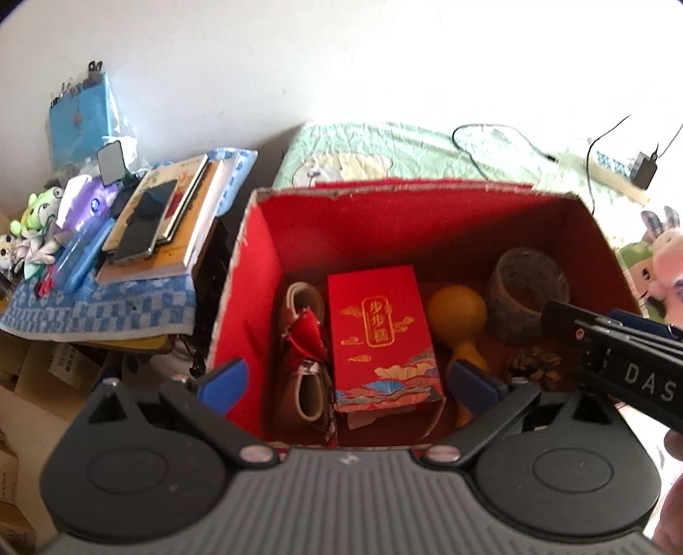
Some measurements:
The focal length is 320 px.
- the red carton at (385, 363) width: 81 millimetres
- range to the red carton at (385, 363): 247 millimetres
